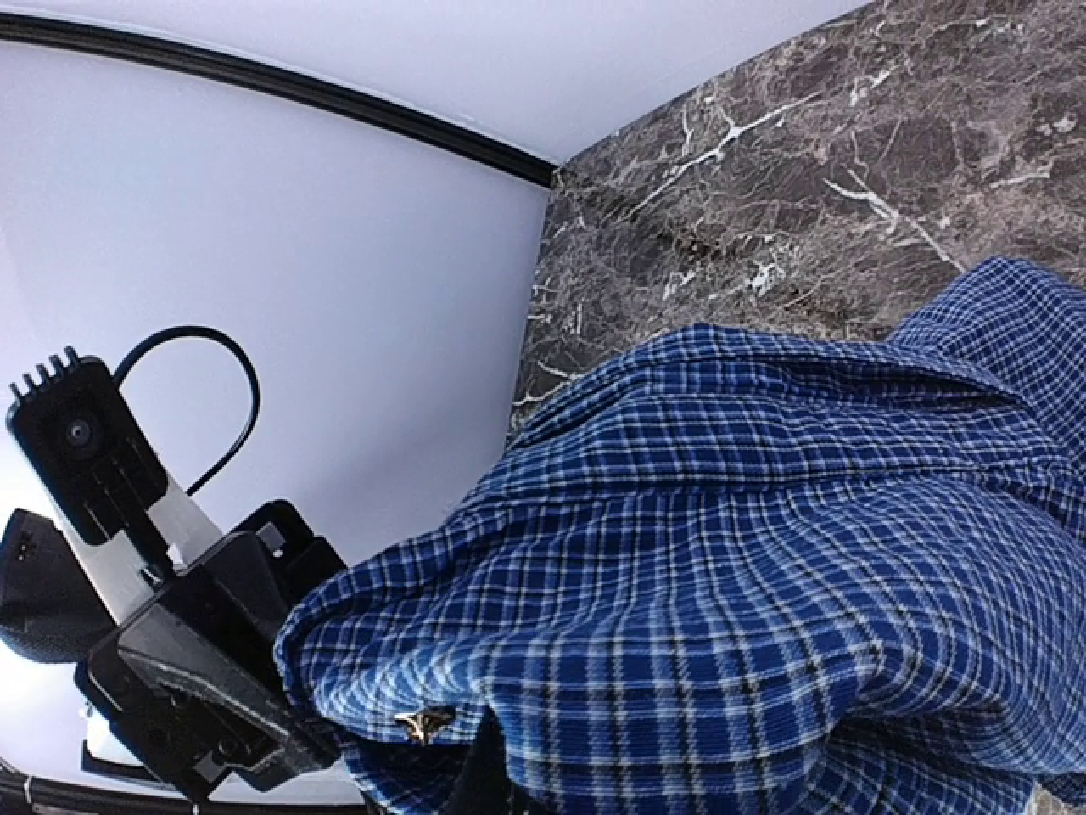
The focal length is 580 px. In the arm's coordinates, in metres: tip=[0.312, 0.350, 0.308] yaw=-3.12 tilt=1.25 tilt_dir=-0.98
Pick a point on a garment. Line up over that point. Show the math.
Garment: pixel (767, 573)
Where the gripper would land: (529, 703)
Gap right in the image ≈ 0.030 m
Gap up in the image ≈ 0.020 m
Image right, in the arm's axes = (cos(yaw), sin(yaw)) = (cos(-3.12), sin(-3.12)) = (-1.000, -0.022)
Image up, in the arm's axes = (-sin(yaw), cos(yaw)) = (0.022, -1.000)
Move = gap right × image right + gap up × image up = 0.030 × (-1.000, -0.022) + 0.020 × (0.022, -1.000) = (-0.030, -0.021) m
New position = tip + move = (0.312, 0.350) + (-0.030, -0.021) = (0.282, 0.329) m
Distance to move = √((-0.030)² + (-0.021)²) = 0.037 m
Lined up before moving (within 0.02 m)? 0.037 ≥ 0.02, so no
